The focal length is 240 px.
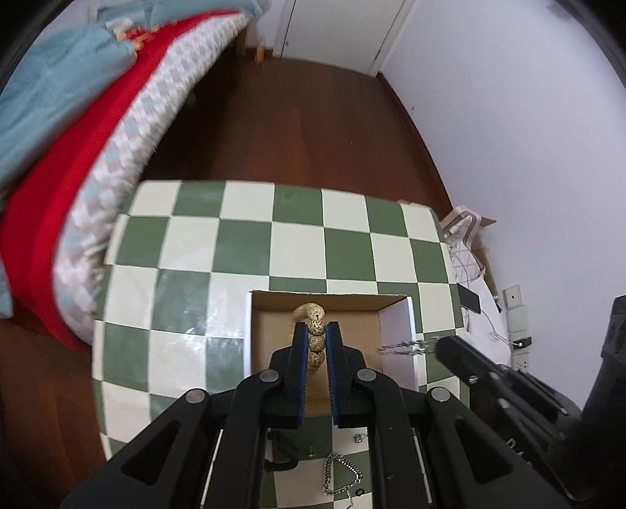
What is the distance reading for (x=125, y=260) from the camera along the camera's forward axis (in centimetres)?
25.4

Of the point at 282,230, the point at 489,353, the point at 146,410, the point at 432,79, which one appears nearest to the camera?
the point at 146,410

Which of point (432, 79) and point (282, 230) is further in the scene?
point (432, 79)

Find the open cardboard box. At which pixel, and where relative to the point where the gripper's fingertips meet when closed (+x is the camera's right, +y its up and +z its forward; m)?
(394,333), offset (0.099, -0.050, 0.147)

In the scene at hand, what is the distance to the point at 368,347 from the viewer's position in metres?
0.299

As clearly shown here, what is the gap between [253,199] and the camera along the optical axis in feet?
1.109

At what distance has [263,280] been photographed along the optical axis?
0.299m

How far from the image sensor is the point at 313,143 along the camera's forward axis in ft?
3.498

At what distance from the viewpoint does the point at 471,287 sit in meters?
0.724

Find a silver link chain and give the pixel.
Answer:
(340,476)

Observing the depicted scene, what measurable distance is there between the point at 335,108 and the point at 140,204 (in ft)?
4.444

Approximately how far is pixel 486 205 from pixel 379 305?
89.9 cm

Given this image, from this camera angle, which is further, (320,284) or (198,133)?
(198,133)

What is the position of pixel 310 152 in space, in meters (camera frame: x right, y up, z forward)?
(-0.022, 0.529, 1.035)

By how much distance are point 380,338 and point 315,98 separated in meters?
1.478

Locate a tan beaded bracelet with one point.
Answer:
(315, 335)

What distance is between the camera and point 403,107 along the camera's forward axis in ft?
4.481

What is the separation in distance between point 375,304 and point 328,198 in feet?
0.603

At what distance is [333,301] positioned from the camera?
262 mm

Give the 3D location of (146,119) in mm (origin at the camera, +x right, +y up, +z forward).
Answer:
(-367, 316, 351)
